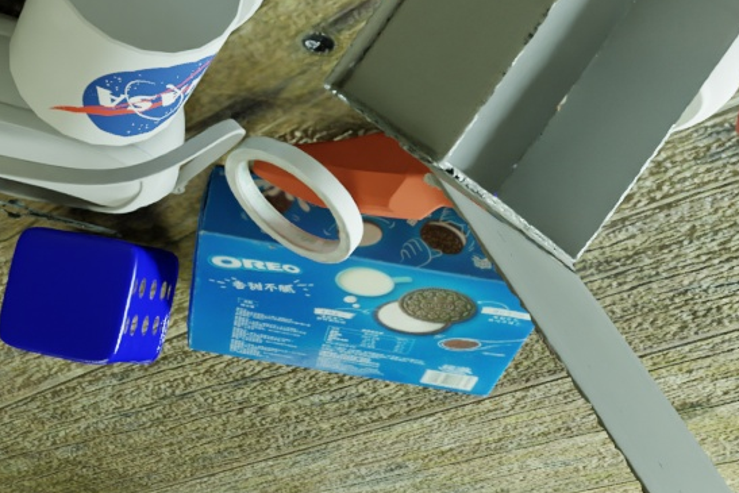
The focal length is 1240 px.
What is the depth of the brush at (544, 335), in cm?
67.3
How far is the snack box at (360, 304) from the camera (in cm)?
87.6
